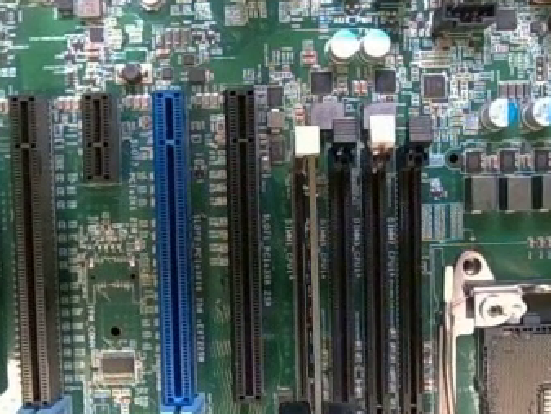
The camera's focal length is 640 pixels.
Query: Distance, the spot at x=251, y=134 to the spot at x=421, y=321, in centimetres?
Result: 7.4 cm
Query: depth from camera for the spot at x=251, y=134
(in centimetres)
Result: 18.3 cm
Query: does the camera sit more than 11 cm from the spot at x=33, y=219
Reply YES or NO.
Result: YES
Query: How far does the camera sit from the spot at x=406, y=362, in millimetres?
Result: 188 mm
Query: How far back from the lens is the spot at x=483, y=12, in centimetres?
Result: 18.5 cm
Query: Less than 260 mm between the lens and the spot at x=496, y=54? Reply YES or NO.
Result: YES
